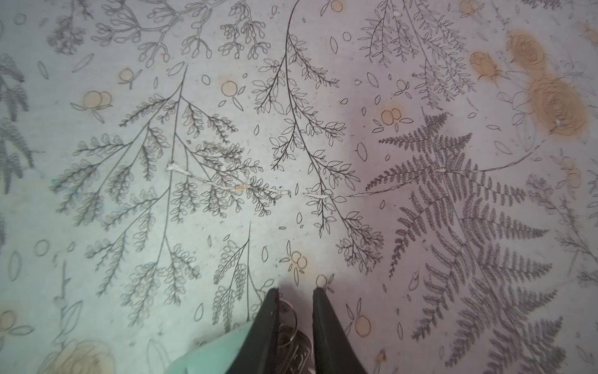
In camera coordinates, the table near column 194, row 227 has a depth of 10cm.
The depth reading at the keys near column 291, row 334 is 10cm.
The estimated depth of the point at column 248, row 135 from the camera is 11cm.
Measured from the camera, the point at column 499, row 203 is 12cm away.
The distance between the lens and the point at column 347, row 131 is 12cm.
